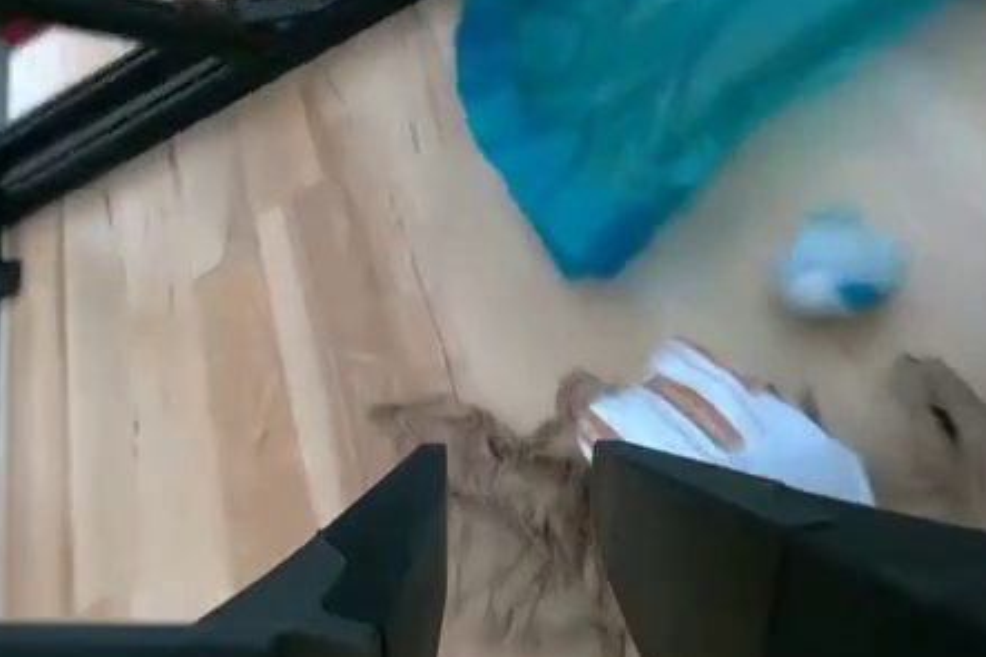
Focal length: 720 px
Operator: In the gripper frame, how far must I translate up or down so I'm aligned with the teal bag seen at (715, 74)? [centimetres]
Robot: Move 5.6 centimeters up.
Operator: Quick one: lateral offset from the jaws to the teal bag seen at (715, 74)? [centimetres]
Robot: 8.5 centimeters right.
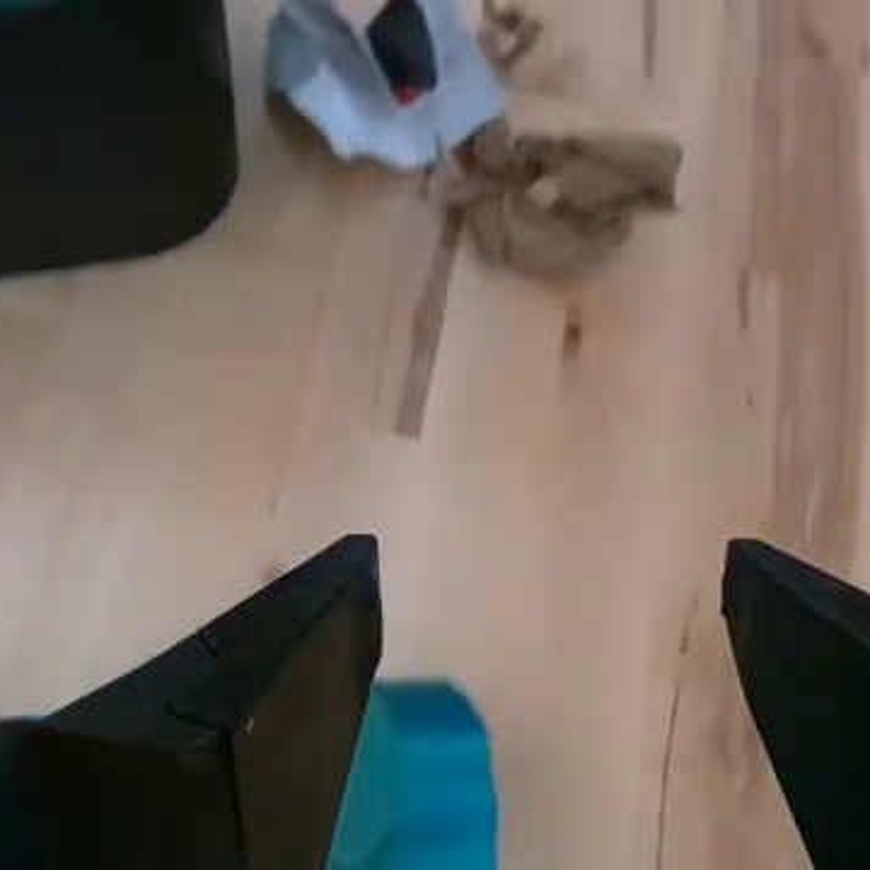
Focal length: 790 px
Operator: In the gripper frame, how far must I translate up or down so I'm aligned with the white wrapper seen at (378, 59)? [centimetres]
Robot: Move 9.3 centimeters up.
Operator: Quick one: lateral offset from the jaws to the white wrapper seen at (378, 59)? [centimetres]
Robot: 5.7 centimeters left.
